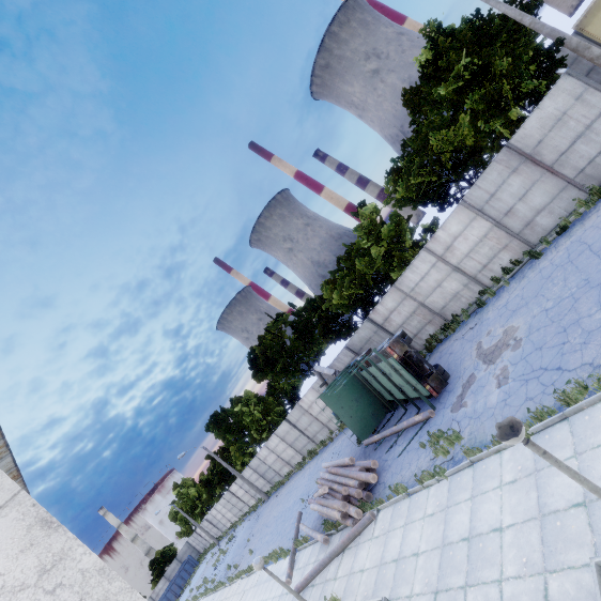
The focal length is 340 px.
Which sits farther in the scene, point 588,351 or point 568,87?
point 568,87

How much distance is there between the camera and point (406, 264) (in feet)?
63.2

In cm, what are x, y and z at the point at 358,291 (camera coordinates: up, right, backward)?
(61, 371, -2189)

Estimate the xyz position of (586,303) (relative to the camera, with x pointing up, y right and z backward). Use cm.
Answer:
(-6, 795, -960)

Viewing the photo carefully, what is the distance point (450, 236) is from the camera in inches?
646

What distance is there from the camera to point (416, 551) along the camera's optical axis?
967 cm

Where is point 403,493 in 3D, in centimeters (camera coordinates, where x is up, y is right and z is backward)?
(-655, 350, -1190)

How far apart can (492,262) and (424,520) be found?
37.8ft

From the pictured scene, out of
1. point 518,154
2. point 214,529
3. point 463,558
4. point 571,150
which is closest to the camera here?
point 463,558

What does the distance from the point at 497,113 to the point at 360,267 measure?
387 inches

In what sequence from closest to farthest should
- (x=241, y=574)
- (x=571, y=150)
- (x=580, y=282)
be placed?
(x=580, y=282), (x=571, y=150), (x=241, y=574)

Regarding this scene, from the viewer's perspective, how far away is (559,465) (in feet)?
12.0

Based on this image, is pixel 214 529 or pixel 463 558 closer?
pixel 463 558

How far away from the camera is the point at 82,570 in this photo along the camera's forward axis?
239cm

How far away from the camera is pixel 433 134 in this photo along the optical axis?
54.9 feet

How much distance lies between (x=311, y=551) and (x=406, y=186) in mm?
19164

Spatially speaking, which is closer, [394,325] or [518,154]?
[518,154]

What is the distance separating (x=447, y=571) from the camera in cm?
821

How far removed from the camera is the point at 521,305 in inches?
509

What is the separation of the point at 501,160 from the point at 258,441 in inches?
1256

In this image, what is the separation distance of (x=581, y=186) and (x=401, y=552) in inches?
573

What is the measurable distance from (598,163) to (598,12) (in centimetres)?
1015

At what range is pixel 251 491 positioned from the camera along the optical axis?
135 feet
